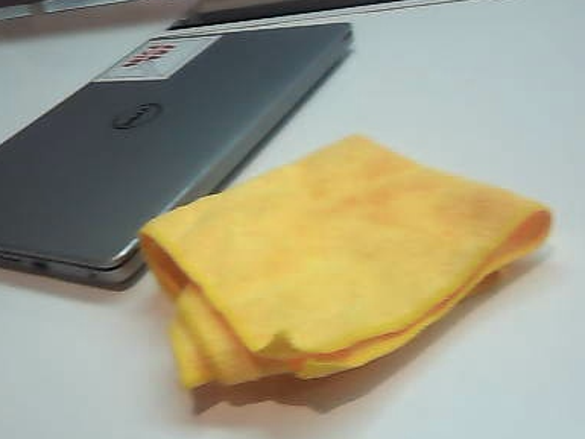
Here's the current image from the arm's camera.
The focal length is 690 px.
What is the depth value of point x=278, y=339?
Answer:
25.9 centimeters
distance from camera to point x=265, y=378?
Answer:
29.7 centimeters
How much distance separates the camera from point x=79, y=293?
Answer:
38.5 centimeters
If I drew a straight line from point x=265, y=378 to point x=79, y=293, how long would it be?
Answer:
14.3 centimeters
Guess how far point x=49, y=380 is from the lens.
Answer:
32.9 centimeters
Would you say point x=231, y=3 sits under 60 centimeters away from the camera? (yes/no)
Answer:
no
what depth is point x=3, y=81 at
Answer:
77.2 centimeters
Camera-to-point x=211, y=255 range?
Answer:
32.1 centimeters
